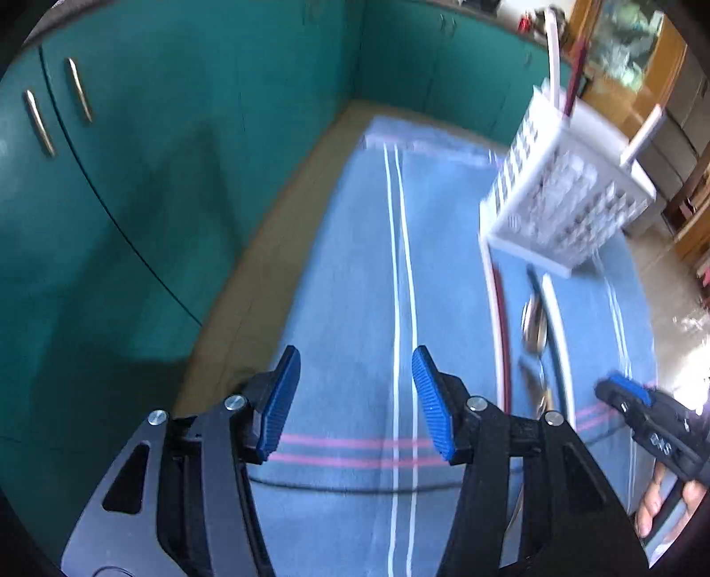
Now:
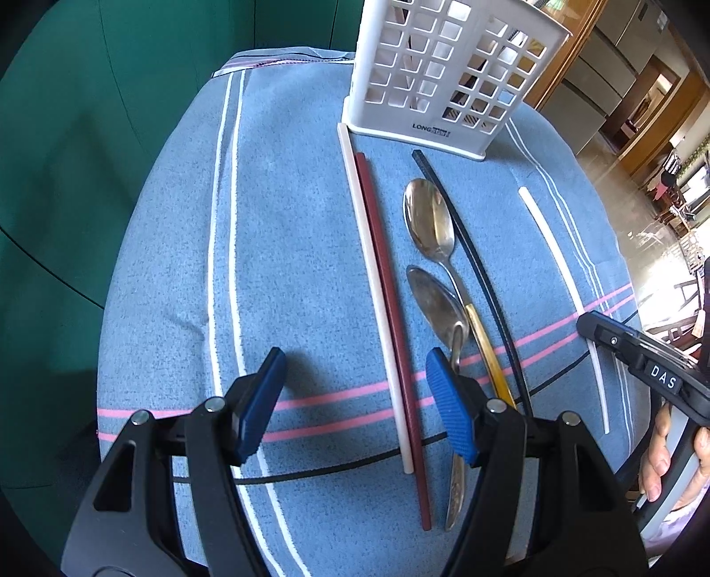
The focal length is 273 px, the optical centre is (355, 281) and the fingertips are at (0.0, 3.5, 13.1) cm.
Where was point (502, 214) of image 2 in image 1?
[577, 321]
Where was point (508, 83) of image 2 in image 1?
[603, 225]
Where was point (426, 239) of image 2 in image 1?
[532, 341]
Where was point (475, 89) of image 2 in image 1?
[579, 230]
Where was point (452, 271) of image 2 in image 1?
[542, 363]
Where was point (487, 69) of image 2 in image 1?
[591, 216]
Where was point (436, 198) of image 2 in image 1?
[541, 310]
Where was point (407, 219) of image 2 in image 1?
[523, 327]
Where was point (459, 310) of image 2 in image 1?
[543, 393]
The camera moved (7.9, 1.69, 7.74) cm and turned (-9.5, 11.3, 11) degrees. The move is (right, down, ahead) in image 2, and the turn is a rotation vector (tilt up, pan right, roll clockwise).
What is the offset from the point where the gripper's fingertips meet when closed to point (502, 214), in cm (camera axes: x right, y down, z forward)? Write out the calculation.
In image 1: (577, 321)
Lens distortion: too large to triangulate
Depth by eye ≈ 20.2 cm
Right of the camera ≈ 12.5 cm
Down from the camera ≈ -5.7 cm
From the fingertips = (right, down, depth) - fingertips = (12.5, -5.7, 20.2) - (0.0, 3.5, 13.1) = (12.5, -9.2, 7.1) cm
Is that point where the fingertips would close? no
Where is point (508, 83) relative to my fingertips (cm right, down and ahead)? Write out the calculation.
In image 1: (603, 225)
Lens distortion: too large to triangulate
Depth by eye ≈ 14.6 cm
Right of the camera ≈ 12.0 cm
Down from the camera ≈ -15.6 cm
From the fingertips = (right, down, depth) - fingertips = (12.0, -15.6, 14.6) - (0.0, 3.5, 13.1) = (12.0, -19.1, 1.5) cm
Is that point where the fingertips would close? no
